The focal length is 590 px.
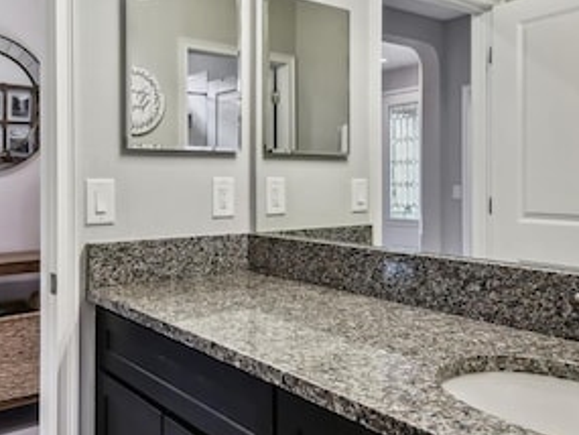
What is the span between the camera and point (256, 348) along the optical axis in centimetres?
105

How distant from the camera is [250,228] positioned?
191cm

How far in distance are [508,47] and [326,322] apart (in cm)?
71

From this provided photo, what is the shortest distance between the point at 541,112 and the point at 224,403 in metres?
0.87

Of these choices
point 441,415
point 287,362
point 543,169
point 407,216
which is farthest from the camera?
point 407,216

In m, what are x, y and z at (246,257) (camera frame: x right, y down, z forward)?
(-0.14, 0.12, 1.89)

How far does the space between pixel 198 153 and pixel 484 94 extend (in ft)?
2.73

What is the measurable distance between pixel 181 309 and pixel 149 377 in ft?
0.55

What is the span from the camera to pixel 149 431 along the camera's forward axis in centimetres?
134

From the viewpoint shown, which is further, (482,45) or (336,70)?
(336,70)

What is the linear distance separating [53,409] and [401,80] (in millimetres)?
1270

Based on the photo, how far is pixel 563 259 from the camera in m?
1.22

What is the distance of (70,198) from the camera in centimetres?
151

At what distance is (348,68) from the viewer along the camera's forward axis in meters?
1.75

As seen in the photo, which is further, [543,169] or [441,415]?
[543,169]

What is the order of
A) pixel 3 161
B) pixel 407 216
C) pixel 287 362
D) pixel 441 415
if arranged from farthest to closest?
pixel 3 161 → pixel 407 216 → pixel 287 362 → pixel 441 415

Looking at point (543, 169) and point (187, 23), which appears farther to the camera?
point (187, 23)

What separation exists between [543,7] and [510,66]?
13 cm

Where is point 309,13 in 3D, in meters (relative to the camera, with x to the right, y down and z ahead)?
(0.06, -0.64, 1.79)

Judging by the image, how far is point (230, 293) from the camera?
1540 millimetres

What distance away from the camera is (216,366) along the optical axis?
112 cm

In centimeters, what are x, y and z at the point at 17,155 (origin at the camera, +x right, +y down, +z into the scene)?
(-148, -34, 303)

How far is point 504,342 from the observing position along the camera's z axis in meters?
1.12
